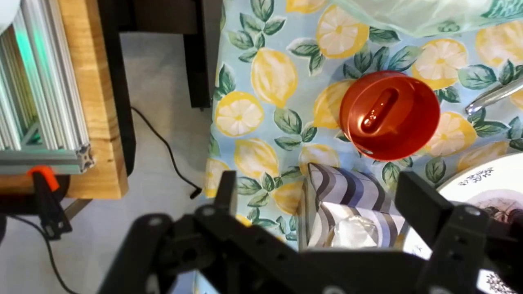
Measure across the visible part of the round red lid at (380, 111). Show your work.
Actual size ≈ 12.9 cm
Edge pixels: (345, 94), (431, 137)
Size in the image = √((431 − 345)² + (137 − 94)²) = 96 px
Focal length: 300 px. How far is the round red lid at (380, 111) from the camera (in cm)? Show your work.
Depth = focal length × actual size / size in the image = 300 × 12.9 / 96 = 40.3 cm
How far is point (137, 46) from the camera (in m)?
1.175
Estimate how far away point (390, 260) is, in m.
0.092
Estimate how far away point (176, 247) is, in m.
0.110
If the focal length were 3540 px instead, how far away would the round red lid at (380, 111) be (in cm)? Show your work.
Depth = focal length × actual size / size in the image = 3540 × 12.9 / 96 = 475.7 cm
